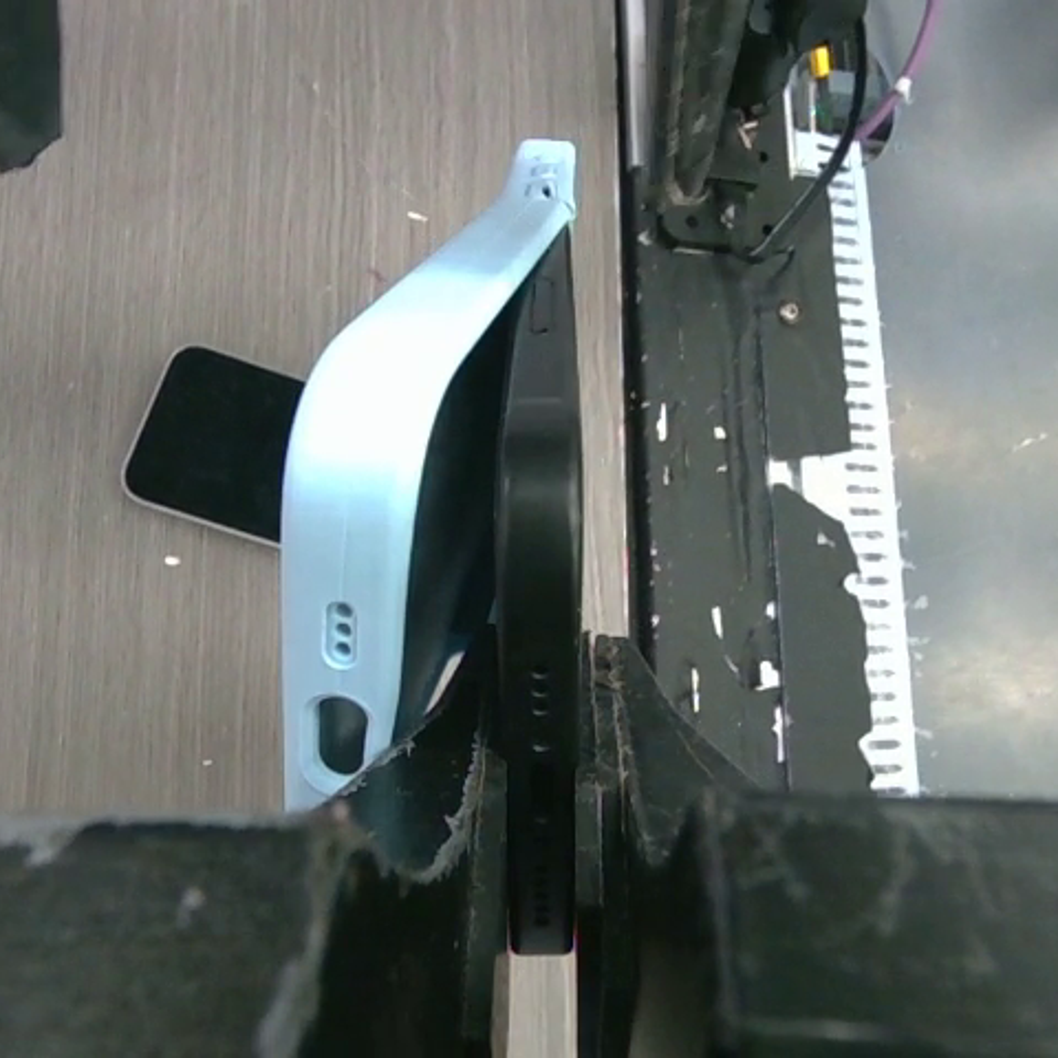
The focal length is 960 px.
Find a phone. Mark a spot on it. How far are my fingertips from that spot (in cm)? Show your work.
Where the fingertips would meet: at (556, 649), depth ≈ 14.9 cm
Phone: at (203, 468), depth ≈ 38.4 cm
Forward = object depth - fingertip depth = 38.4 - 14.9 = 23.5 cm
Right of the fingertips ≈ -14.7 cm
Down from the fingertips ≈ -4.4 cm
Straight-line distance = √(forward² + right² + down²) = √(23.5² + (-14.7)² + (-4.4)²) = 28.1 cm
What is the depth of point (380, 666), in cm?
9.0
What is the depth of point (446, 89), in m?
0.450
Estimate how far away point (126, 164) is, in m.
0.405
